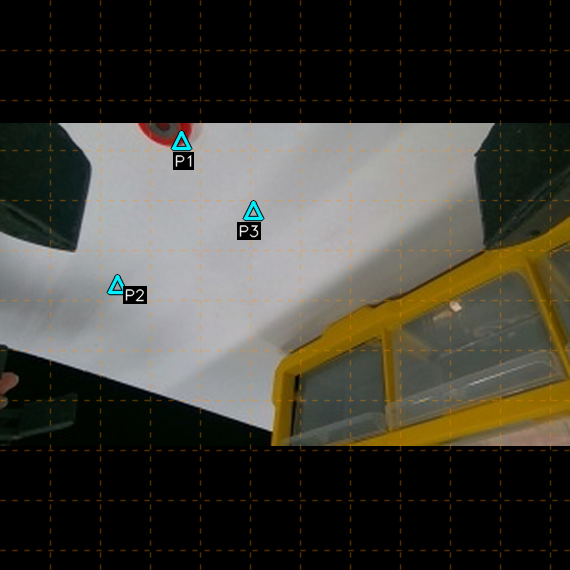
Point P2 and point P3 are 15.2 centimetres apart.
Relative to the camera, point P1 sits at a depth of 22.5 centimetres.
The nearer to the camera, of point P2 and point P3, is point P3.
